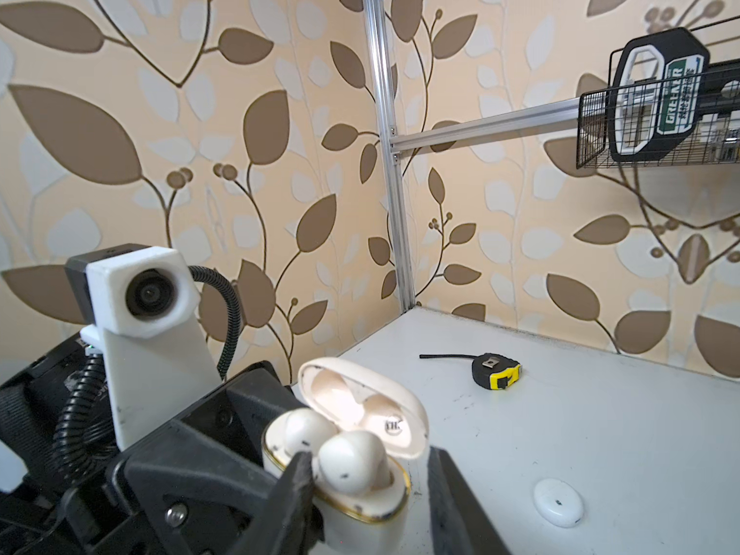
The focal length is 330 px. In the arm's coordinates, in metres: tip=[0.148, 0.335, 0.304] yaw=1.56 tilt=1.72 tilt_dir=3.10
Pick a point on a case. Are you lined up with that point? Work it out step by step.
Case: pixel (366, 509)
Where the gripper would land, going straight down: (367, 471)
Offset right in the picture ≈ -0.002 m
Offset up in the picture ≈ -0.004 m
Picture right, in the arm's axes = (cos(yaw), sin(yaw)) = (cos(1.56), sin(1.56)) = (0.011, 1.000)
Picture up, in the arm's axes = (-sin(yaw), cos(yaw)) = (-1.000, 0.011)
Move = offset right · picture right + offset up · picture up = -0.002 · (0.011, 1.000) + (-0.004) · (-1.000, 0.011) = (0.004, -0.002) m
New position = tip + move = (0.148, 0.335) + (0.004, -0.002) = (0.152, 0.333) m
Length of the move = √(0.004² + (-0.002)²) = 0.004 m
Lined up (within 0.02 m)? 0.004 < 0.02, so yes
